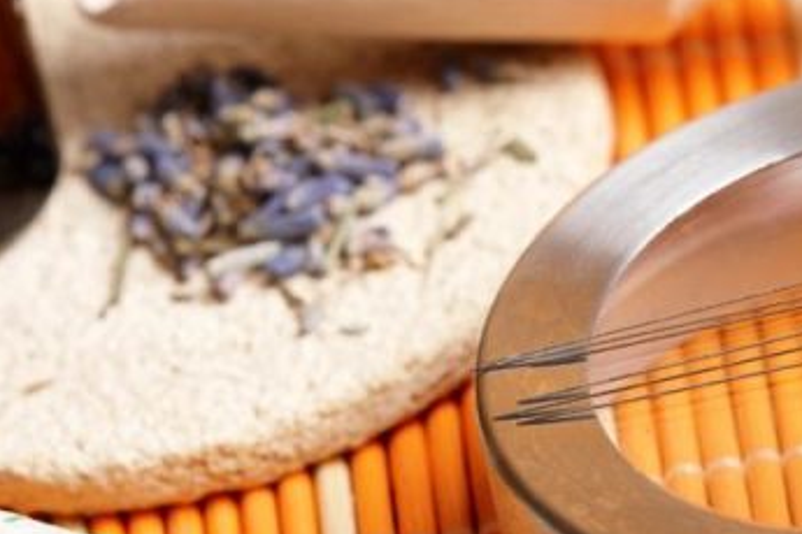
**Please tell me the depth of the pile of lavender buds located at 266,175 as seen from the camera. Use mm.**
386

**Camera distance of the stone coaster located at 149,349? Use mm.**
378

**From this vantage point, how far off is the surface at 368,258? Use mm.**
381

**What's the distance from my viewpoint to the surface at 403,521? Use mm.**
369

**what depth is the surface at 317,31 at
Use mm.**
392

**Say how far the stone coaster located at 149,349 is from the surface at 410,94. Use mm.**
36

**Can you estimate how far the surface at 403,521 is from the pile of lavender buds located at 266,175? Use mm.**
35

